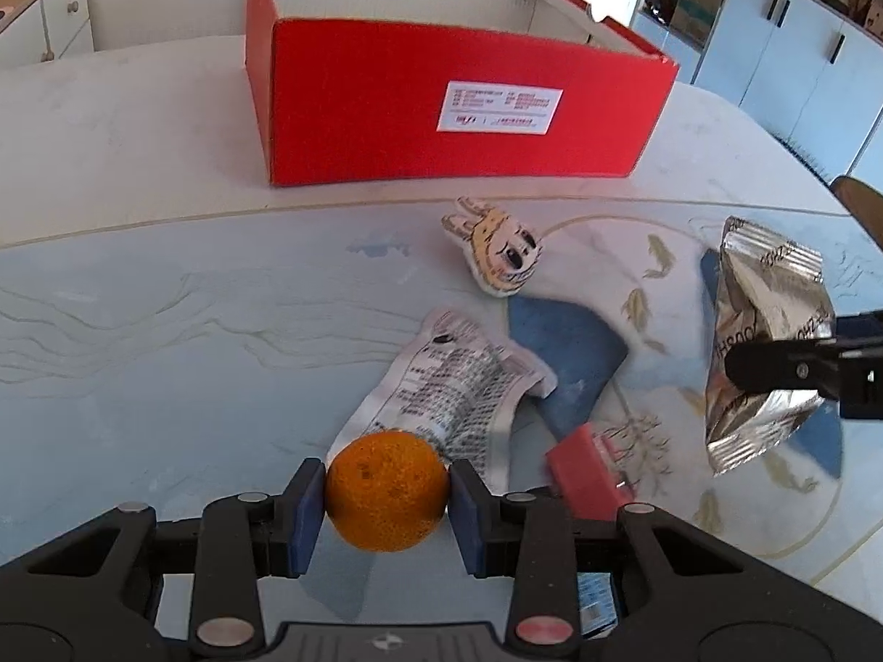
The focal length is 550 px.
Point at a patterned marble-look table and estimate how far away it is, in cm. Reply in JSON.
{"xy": [30, 323], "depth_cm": 23.4}
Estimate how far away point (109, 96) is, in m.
0.385
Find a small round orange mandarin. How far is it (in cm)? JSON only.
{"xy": [387, 490], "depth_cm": 13.3}
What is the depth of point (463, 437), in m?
0.210
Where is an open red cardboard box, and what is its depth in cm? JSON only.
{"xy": [450, 98], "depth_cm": 29.3}
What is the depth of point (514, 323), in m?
0.271
